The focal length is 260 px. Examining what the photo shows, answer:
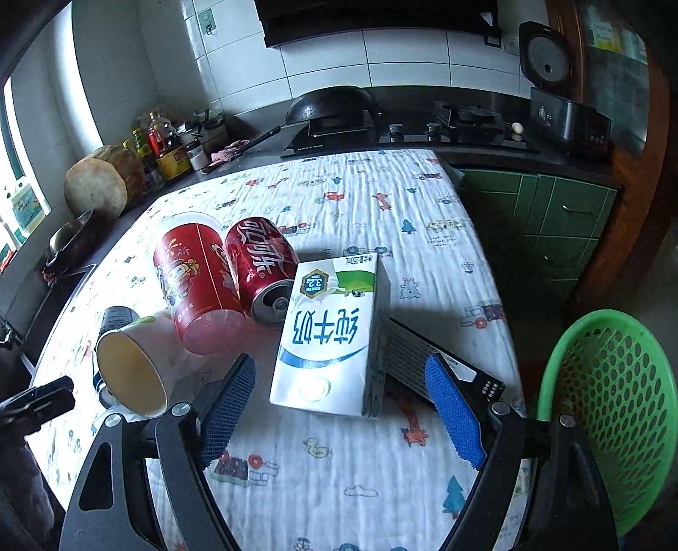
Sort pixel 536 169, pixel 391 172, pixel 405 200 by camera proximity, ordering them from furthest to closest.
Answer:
pixel 536 169, pixel 391 172, pixel 405 200

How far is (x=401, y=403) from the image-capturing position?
175mm

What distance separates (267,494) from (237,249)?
0.208 meters

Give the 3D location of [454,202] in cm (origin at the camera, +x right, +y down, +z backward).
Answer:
(16.6, -12.3, -33.4)

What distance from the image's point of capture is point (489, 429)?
6.4 centimetres

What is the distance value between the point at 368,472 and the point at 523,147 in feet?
2.677

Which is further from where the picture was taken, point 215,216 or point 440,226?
point 215,216

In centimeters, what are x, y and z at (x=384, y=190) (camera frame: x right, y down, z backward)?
(7.2, -15.1, -38.0)

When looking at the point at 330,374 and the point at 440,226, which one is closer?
the point at 330,374

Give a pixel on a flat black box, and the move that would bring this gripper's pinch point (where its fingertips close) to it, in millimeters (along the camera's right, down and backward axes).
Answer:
(408, 354), offset (50, 11, -50)

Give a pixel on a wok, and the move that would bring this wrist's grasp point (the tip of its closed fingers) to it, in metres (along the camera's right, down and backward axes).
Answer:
[335,106], offset (-0.009, -0.585, -0.518)

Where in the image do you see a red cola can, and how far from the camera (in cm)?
(263, 262), 20.5 cm

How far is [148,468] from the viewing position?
149 mm

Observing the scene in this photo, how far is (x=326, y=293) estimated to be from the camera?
0.580 ft

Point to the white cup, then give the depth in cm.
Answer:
(136, 365), 15.0 cm

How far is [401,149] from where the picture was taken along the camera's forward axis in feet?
1.780

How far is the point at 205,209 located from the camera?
1.527 ft

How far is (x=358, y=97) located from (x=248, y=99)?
540mm

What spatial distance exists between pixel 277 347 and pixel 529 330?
1.133 metres

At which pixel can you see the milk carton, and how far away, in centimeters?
(335, 335), 15.8 centimeters

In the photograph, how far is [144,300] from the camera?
310mm

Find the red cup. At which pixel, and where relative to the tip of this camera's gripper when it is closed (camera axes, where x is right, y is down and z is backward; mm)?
(195, 275), offset (-112, -47, -53)

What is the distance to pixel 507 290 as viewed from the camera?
0.832 m
